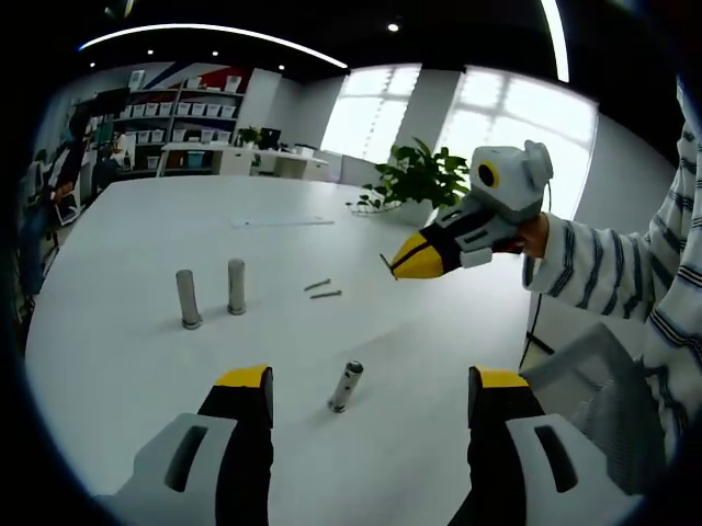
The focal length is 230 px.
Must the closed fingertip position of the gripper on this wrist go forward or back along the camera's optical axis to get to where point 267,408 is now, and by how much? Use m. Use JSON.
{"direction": "back", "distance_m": 0.039}

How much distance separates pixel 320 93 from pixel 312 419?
219.17 inches

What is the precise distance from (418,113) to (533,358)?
3160 millimetres

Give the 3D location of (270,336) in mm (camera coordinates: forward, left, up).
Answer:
(236, 107, -76)

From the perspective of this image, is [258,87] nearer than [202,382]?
No

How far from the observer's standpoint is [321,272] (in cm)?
39.6

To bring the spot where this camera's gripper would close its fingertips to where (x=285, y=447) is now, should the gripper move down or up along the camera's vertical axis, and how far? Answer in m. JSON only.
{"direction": "down", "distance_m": 0.084}

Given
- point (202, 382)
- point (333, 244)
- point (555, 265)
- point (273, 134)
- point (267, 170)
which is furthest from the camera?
point (267, 170)

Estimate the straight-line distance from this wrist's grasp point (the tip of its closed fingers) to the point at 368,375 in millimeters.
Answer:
132

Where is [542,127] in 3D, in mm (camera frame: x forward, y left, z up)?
(1601, -1867, 1500)

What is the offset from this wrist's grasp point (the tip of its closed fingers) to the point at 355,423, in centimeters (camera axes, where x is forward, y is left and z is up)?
(6.2, 1.3, -8.2)

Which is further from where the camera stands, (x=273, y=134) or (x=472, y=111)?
(x=273, y=134)

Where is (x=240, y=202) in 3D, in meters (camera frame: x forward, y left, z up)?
(0.587, 0.367, 0.193)

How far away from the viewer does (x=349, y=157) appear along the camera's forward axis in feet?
5.352

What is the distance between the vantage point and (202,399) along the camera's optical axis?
140 mm

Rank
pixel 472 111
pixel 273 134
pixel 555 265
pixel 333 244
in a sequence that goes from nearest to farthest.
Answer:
pixel 555 265 → pixel 333 244 → pixel 472 111 → pixel 273 134

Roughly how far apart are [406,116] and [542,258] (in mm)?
3205

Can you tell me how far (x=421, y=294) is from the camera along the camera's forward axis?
1.434ft

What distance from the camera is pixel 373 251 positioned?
1.812ft

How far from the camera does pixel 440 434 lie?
7.22 inches

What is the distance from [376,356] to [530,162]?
26.3cm

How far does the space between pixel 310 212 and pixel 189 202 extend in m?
0.373

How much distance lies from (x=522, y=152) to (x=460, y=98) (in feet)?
9.854

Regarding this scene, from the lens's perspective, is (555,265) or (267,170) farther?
(267,170)

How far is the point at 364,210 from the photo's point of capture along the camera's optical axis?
35.67 inches

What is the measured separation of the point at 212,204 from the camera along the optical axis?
0.511m

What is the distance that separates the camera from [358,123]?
3431 millimetres
